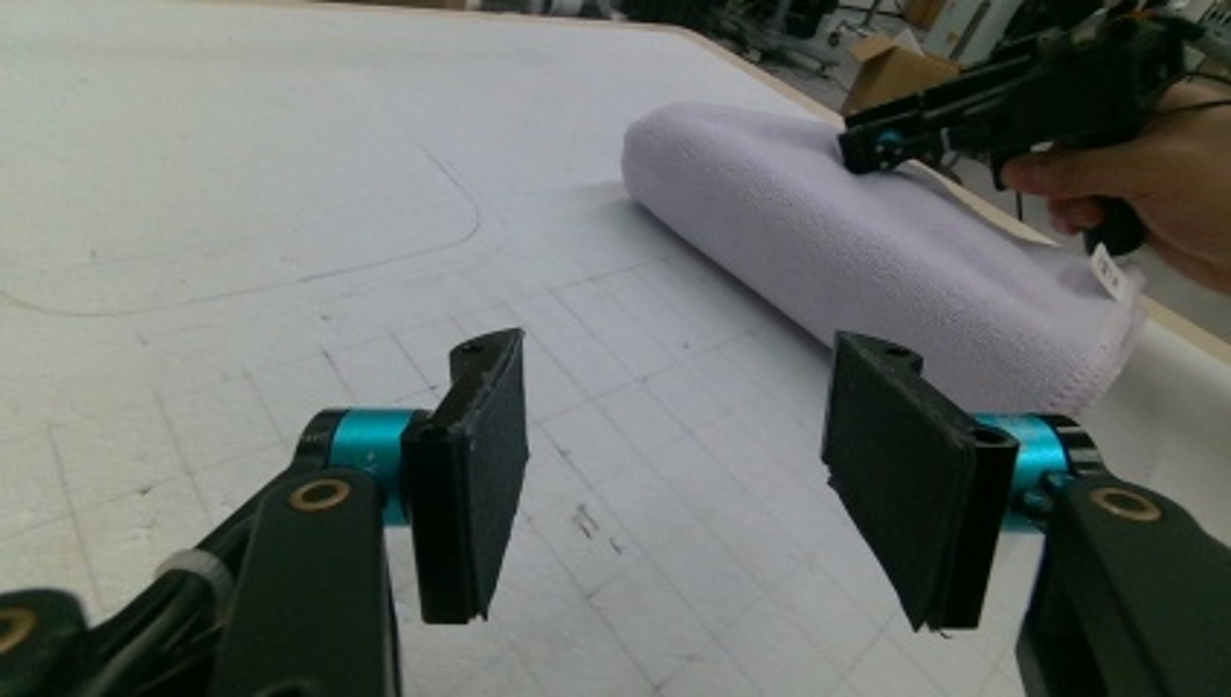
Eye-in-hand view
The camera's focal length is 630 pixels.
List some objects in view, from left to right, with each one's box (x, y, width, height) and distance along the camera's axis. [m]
1. rolled lavender towel: [621, 105, 523, 310], 0.198 m
2. cardboard box: [842, 35, 119, 81], 2.484 m

